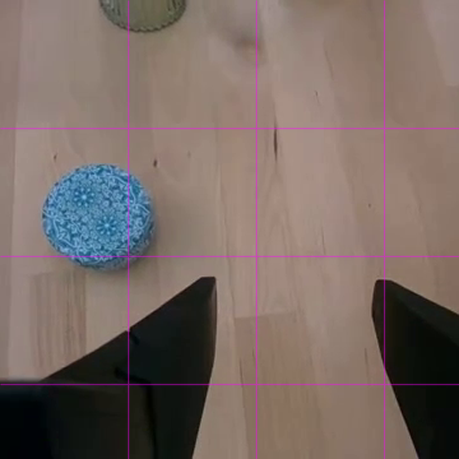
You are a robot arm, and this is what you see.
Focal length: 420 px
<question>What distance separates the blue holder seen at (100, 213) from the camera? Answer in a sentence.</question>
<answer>It's about 24.0 cm away.</answer>
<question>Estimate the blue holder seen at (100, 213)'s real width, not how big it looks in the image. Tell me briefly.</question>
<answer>6.3 cm</answer>
